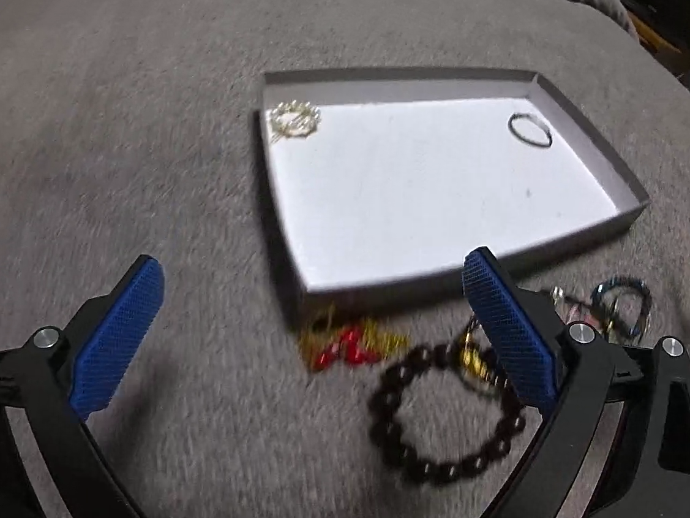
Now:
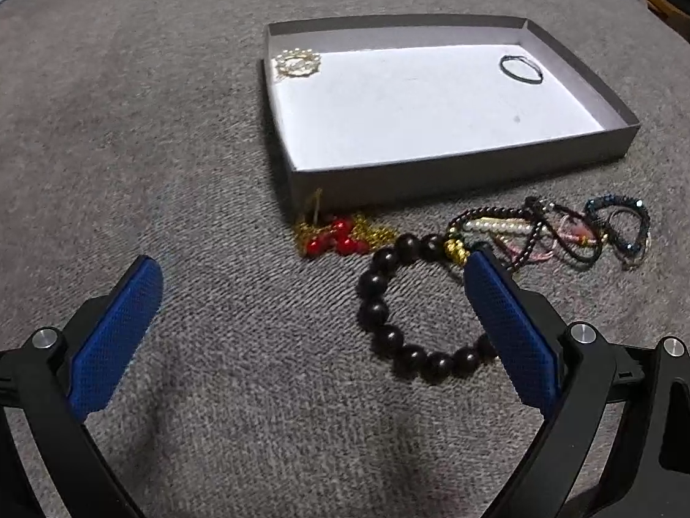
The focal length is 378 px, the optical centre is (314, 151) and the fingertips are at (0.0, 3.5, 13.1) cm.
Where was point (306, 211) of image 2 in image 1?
[314, 320]
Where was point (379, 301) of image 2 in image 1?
[392, 421]
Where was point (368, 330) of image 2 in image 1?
[380, 446]
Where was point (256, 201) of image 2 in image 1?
[255, 302]
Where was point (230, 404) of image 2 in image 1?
out of view
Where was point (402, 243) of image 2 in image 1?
[415, 356]
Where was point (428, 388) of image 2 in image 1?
[437, 490]
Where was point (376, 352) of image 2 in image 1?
[387, 464]
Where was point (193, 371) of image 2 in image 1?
[201, 493]
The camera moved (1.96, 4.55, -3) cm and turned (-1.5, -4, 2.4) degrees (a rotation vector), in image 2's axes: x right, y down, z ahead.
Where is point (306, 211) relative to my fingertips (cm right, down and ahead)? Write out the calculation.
Same point in image 1: (314, 320)
Lens distortion: too large to triangulate
Estimated depth ≈ 20.7 cm
Right of the camera = (x - centre x) * depth / focal length = (306 - 314) * 20.7 / 378 = -0.4 cm
Down from the camera = (y - centre y) * depth / focal length = (211 - 151) * 20.7 / 378 = 3.3 cm
From the fingertips = (right, down, depth) - fingertips = (-0.4, 3.3, 20.7) - (0.0, 3.5, 13.1) = (-0.4, -0.2, 7.6) cm
If I closed now, would that point be between the fingertips? no
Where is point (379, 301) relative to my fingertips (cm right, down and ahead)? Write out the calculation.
Same point in image 1: (392, 421)
Lens distortion: too large to triangulate
Estimated depth ≈ 16.5 cm
Right of the camera ≈ 3.0 cm
Down from the camera ≈ 7.0 cm
From the fingertips = (right, down, depth) - fingertips = (3.0, 7.0, 16.5) - (0.0, 3.5, 13.1) = (3.0, 3.5, 3.4) cm
If I closed now, would that point be between the fingertips? no
